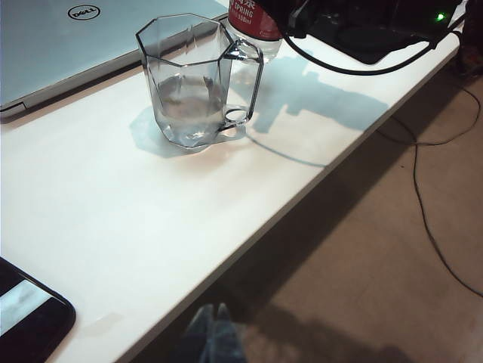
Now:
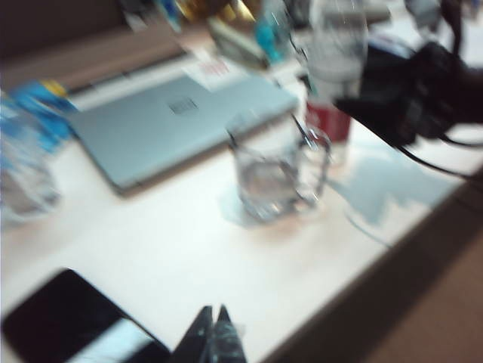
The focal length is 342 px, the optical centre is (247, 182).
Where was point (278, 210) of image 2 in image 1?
[203, 136]
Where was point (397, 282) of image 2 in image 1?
[322, 208]
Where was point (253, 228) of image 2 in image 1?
[175, 157]
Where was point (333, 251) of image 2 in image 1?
[265, 180]
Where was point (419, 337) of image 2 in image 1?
[340, 256]
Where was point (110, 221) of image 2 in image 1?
out of view
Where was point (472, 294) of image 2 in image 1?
[386, 216]
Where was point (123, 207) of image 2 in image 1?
[7, 136]
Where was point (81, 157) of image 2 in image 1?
out of view
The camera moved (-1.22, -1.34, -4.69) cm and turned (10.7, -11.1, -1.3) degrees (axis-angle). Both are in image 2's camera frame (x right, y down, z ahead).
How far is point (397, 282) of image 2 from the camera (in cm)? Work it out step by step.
Match in image 1: (322, 208)
Lens distortion: small
Corrected for the turn = (322, 208) rotated by (-10.7, 11.1, 1.3) degrees = (398, 281)
Parallax in x = 398 − 397 = 1 px, too small to triangulate
Estimated depth ≈ 120.5 cm
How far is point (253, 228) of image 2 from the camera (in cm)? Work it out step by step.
Match in image 1: (175, 157)
Lens distortion: small
Corrected for the turn = (175, 157) rotated by (-10.7, 11.1, 1.3) degrees = (242, 220)
Parallax in x = 242 − 253 = -11 px
Pixels from centre = 242 − 247 = -5 px
Depth = (focal length × move right − pixels from centre × move ahead) ÷ parallax = (342 × (-1.22) − (-5) × (-4.69)) ÷ (-11) = (-417.24 − 23.45) ÷ (-11) = -440.69 ÷ (-11) = 40.1 cm
